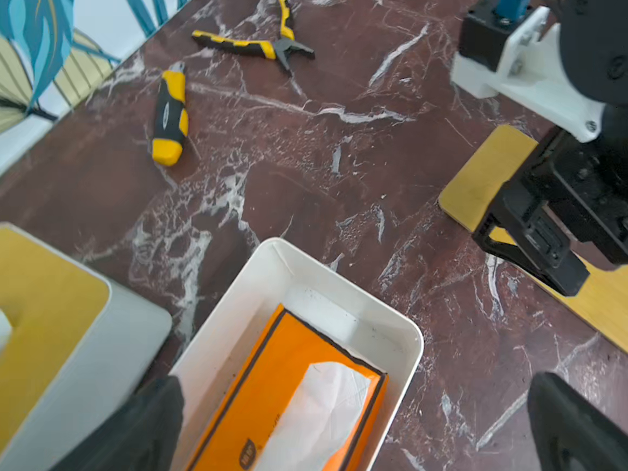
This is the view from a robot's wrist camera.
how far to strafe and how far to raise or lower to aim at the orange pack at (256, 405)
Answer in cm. 6.0 cm left, 13.0 cm down
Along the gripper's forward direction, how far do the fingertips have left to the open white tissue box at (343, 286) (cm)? About 14.3 cm
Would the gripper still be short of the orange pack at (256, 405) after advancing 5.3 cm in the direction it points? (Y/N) Y
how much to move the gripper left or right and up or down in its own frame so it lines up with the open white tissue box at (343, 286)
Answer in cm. 0.7 cm left, 9.5 cm down
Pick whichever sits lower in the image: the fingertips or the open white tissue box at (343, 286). The fingertips
